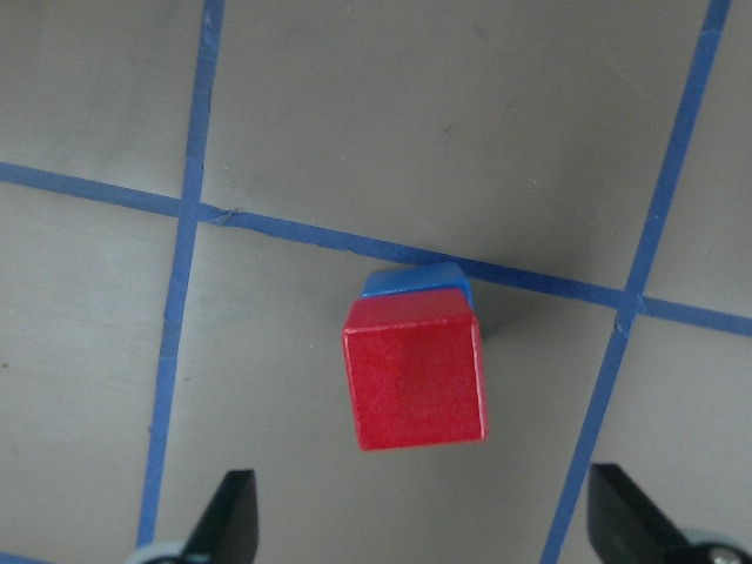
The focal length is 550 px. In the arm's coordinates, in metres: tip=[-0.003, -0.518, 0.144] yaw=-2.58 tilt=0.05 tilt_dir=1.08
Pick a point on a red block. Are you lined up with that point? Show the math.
Red block: at (411, 346)
Spot straight below the gripper: (415, 421)
Offset right in the picture ≈ -0.001 m
Offset up in the picture ≈ 0.029 m
Picture right, in the arm's axes = (cos(yaw), sin(yaw)) = (cos(-2.58), sin(-2.58)) = (-0.846, -0.533)
Picture up, in the arm's axes = (-sin(yaw), cos(yaw)) = (0.533, -0.846)
Move = offset right * picture right + offset up * picture up = -0.001 * (-0.846, -0.533) + 0.029 * (0.533, -0.846) = (0.016, -0.024) m
Target = tip + move = (-0.003, -0.518) + (0.016, -0.024) = (0.013, -0.542) m
Length of the move = sqrt(0.016^2 + (-0.024)^2) = 0.029 m
Lined up (within 0.02 m)? 0.029 >= 0.02, so no
